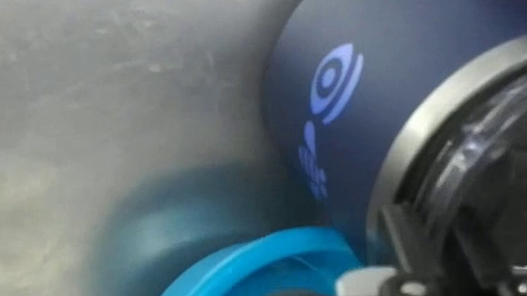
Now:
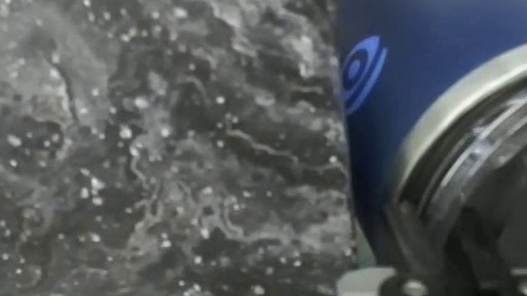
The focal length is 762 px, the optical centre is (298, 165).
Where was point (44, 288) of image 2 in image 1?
out of view
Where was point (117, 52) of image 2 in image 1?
out of view
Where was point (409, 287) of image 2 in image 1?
on the gripper
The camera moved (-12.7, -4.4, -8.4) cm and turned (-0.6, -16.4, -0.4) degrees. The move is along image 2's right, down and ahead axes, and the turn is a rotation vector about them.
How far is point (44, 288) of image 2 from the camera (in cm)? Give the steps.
In image 1: out of view, so can't triangulate
Depth by eye: about 17.1 cm
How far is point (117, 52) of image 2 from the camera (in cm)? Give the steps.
In image 1: out of view, so can't triangulate
Depth by eye: about 15.7 cm
